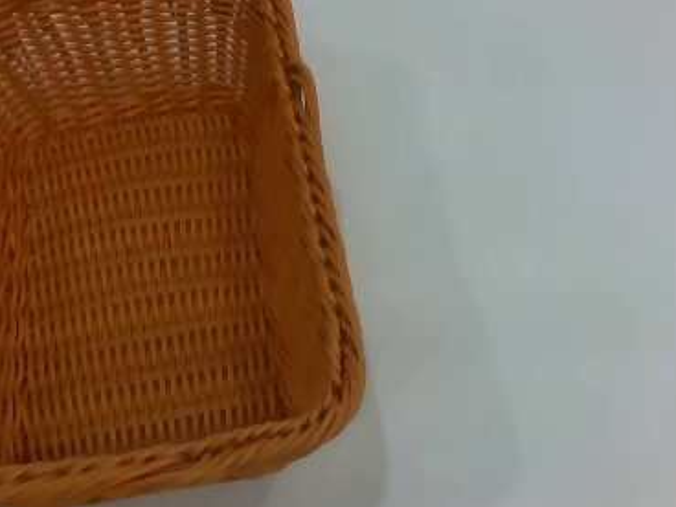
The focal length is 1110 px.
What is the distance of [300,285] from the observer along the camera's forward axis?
492 millimetres

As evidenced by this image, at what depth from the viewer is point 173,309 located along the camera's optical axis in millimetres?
548

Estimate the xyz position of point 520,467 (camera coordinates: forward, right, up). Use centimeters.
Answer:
(49.8, 8.2, -9.6)

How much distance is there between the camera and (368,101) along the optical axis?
631 mm

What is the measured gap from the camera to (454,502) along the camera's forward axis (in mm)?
490

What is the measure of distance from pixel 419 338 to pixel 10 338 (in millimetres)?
198

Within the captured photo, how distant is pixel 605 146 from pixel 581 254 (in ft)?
0.240

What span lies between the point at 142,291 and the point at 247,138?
4.32 inches

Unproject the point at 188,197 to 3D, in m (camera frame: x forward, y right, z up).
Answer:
(0.590, -0.079, 0.030)

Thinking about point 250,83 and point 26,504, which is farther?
point 250,83

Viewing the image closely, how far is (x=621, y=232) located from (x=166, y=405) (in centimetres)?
24.4

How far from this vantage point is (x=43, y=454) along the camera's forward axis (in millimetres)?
501

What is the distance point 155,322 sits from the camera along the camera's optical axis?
544mm

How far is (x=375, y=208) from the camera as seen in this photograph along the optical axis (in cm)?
58.7

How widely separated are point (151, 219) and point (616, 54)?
0.912 feet

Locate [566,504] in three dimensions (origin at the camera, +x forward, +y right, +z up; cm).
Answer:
(48.7, 10.0, -11.0)

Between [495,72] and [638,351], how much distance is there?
7.55 inches

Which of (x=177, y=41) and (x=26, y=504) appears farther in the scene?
(x=177, y=41)

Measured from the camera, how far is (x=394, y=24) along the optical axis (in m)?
0.666

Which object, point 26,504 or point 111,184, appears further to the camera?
point 111,184

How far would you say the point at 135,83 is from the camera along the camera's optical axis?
622 mm
